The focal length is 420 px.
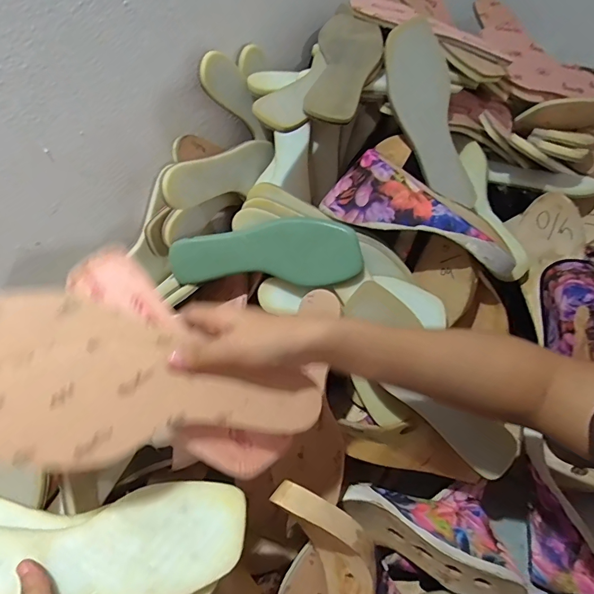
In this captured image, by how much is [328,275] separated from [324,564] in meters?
0.307

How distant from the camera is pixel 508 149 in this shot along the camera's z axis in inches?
21.21

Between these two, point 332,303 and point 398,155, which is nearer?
point 332,303

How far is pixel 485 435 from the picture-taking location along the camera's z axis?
1.443 feet

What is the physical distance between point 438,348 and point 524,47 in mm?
576

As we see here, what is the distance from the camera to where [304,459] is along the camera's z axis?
0.434 meters

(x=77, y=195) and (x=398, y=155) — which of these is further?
(x=398, y=155)

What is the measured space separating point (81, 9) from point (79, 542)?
1.515 feet

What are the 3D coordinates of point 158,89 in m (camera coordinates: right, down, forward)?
(-0.160, -0.240, 0.481)

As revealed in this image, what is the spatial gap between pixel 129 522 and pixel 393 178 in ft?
1.425

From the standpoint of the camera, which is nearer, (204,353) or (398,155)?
(204,353)

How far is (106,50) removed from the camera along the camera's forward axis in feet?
1.378

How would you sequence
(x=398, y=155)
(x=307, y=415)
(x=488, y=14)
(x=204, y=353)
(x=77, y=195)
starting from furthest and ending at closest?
1. (x=488, y=14)
2. (x=398, y=155)
3. (x=77, y=195)
4. (x=307, y=415)
5. (x=204, y=353)

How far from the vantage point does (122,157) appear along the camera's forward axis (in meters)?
0.479

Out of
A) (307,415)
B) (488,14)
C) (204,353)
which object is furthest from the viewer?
(488,14)

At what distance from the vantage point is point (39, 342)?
302 millimetres

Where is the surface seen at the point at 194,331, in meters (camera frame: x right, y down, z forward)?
(-0.088, 0.029, 0.357)

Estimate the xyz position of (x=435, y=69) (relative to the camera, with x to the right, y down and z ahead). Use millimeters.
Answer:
(177, -290, 530)

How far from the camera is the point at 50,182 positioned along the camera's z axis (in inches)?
17.04

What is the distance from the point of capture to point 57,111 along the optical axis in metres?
0.410

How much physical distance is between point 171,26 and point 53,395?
409 mm

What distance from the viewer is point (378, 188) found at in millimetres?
500

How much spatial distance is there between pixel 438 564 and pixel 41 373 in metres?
0.411
